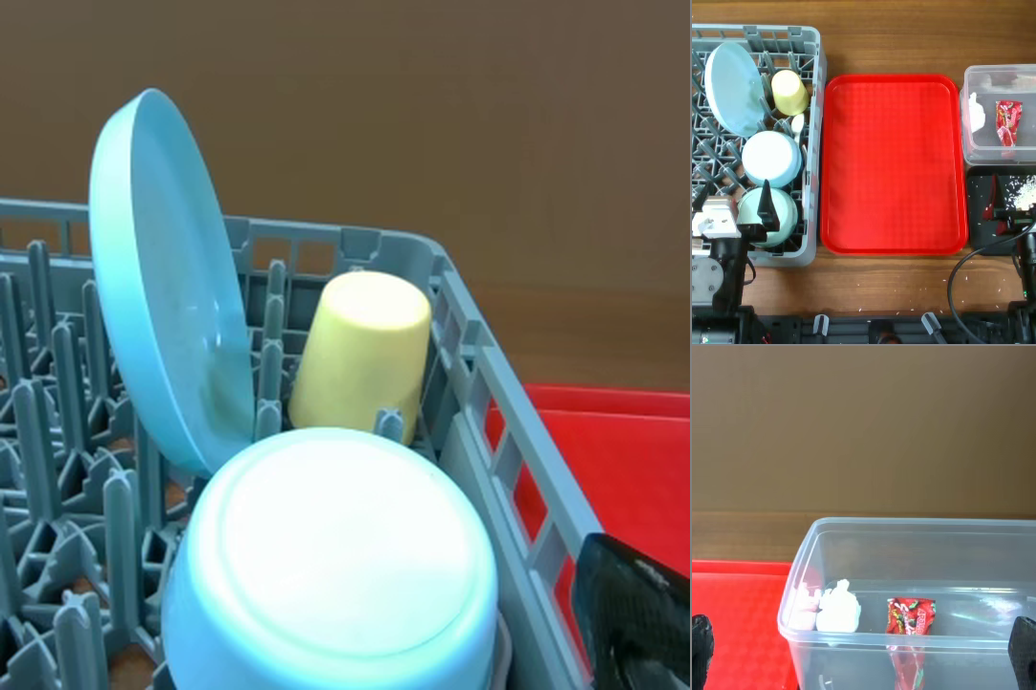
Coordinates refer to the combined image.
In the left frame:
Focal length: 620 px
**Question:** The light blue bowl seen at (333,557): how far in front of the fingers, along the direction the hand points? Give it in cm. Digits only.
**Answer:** 7.1

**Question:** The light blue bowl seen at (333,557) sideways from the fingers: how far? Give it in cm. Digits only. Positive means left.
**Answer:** -1.8

